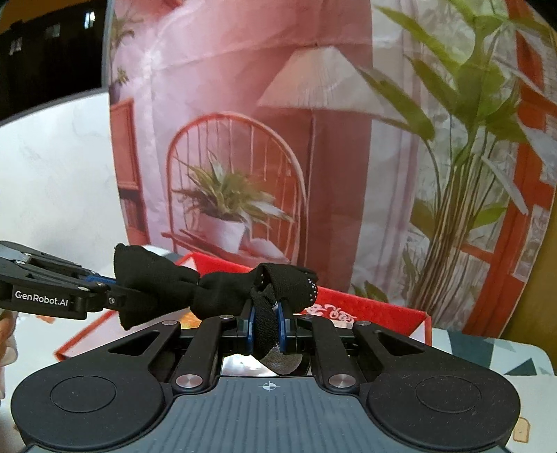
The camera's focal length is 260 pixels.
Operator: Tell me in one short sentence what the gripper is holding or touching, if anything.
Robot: The gripper is holding a piece of black fabric.
Operator: In this image, which is closer: the red box at <366, 307> or the point at <224, 269>?
Robot: Between the red box at <366, 307> and the point at <224, 269>, the one closer to the camera is the red box at <366, 307>.
Operator: Guess how far the spot at <223, 293> is from the lens.
Robot: The spot at <223, 293> sits 14.7 cm from the camera.
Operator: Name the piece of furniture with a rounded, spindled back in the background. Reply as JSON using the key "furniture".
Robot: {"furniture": "chair"}
Operator: How far apart, point to point, are the red box at <366, 307> and the point at <477, 197>?
Robot: The 3D distance between the red box at <366, 307> and the point at <477, 197> comes to 31.7 cm.
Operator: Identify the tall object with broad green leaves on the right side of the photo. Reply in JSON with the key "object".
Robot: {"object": "plant"}
Operator: hey which is further back, the point at <477, 197> or the point at <118, 224>
Robot: Seen from the camera, of the point at <477, 197> and the point at <118, 224> the further one is the point at <118, 224>.
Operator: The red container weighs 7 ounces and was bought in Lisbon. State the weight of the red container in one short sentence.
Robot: The red container weighs 7 ounces.
